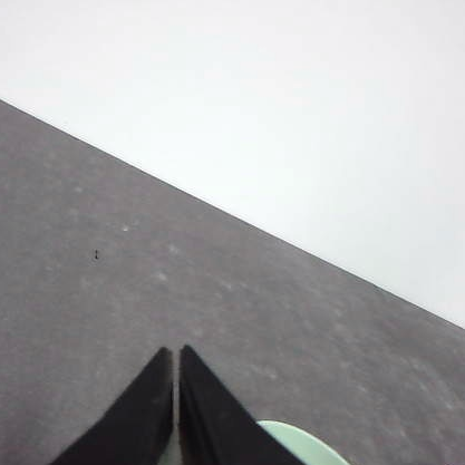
Prompt: remaining fingertip advance to the green bowl at x=306, y=446, in m?
Response: 0.181

Prompt: does the gripper need to shift left to line up with the green bowl at x=306, y=446
Return a boolean.
Response: False

